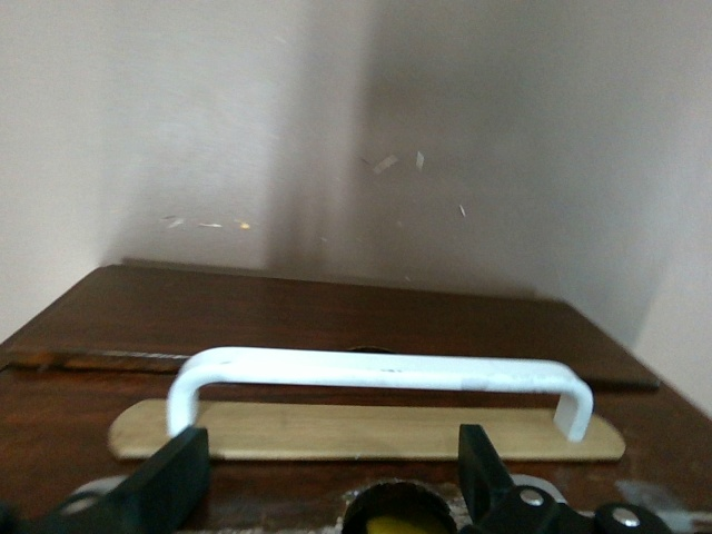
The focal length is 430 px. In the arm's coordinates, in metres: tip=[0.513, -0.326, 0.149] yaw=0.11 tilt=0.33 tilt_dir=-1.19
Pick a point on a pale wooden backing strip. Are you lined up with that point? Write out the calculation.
Pale wooden backing strip: at (367, 431)
Spot straight below the gripper: (332, 434)
Gap right in the image ~ 0.014 m
Gap up in the image ~ -0.002 m
Image right, in the arm's axes = (cos(yaw), sin(yaw)) = (cos(0.11), sin(0.11)) = (0.994, 0.110)
Image up, in the arm's axes = (-sin(yaw), cos(yaw)) = (-0.110, 0.994)
Move = gap right * image right + gap up * image up = 0.014 * (0.994, 0.110) + (-0.002) * (-0.110, 0.994) = (0.014, 0.000) m
New position = tip + move = (0.513, -0.326) + (0.014, 0.000) = (0.527, -0.326) m
Distance to move = sqrt(0.014**2 + 0.000**2) = 0.014 m
Lined up (within 0.02 m)? 0.014 < 0.02, so yes
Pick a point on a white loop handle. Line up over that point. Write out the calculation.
White loop handle: at (378, 373)
Spot straight below the gripper: (332, 434)
Gap right in the image ~ 0.019 m
Gap up in the image ~ 0.025 m
Image right, in the arm's axes = (cos(yaw), sin(yaw)) = (cos(0.11), sin(0.11)) = (0.994, 0.110)
Image up, in the arm's axes = (-sin(yaw), cos(yaw)) = (-0.110, 0.994)
Move = gap right * image right + gap up * image up = 0.019 * (0.994, 0.110) + 0.025 * (-0.110, 0.994) = (0.016, 0.027) m
New position = tip + move = (0.513, -0.326) + (0.016, 0.027) = (0.529, -0.299) m
Distance to move = sqrt(0.016**2 + 0.027**2) = 0.031 m
Already lined up (within 0.02 m)? 0.031 >= 0.02, so no
